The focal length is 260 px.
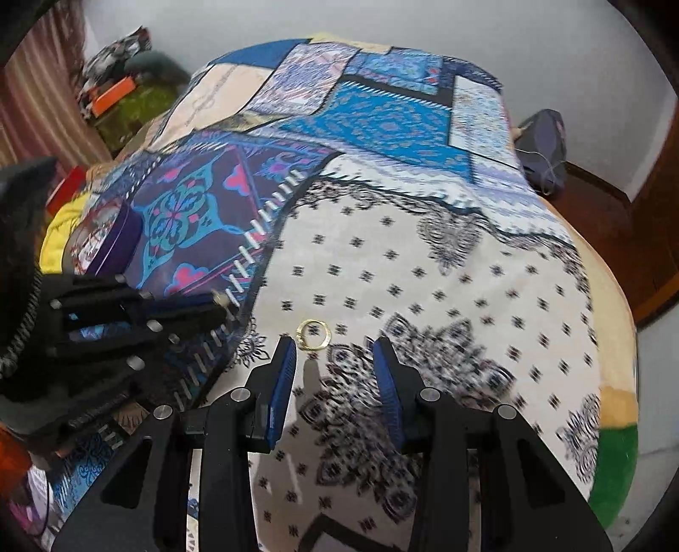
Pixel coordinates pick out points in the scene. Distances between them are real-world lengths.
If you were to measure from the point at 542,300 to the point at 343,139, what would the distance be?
283mm

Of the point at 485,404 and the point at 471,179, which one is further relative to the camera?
the point at 471,179

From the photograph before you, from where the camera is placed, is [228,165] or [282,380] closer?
[282,380]

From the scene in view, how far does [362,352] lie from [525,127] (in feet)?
4.505

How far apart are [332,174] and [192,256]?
125 mm

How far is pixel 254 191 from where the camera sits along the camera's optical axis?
188mm

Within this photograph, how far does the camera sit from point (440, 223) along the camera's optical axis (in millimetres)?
163

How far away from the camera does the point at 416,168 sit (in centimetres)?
24.7

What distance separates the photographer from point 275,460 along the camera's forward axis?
4.47 inches

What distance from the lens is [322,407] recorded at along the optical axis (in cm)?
12.8

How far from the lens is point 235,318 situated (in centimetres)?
16.2

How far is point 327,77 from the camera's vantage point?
417mm

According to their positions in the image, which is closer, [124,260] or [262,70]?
[124,260]

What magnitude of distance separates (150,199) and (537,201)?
0.405 meters

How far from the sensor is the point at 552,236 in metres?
0.143

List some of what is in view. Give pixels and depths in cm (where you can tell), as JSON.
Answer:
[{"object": "dark bag", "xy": [545, 149]}, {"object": "purple jewelry box", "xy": [108, 240], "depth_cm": 16.1}, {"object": "bedspread", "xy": [425, 276], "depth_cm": 15.2}]

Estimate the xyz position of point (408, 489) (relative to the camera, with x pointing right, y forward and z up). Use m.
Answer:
(0.032, 0.078, -0.085)

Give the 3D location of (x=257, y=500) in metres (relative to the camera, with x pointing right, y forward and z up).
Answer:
(-0.038, 0.096, -0.114)
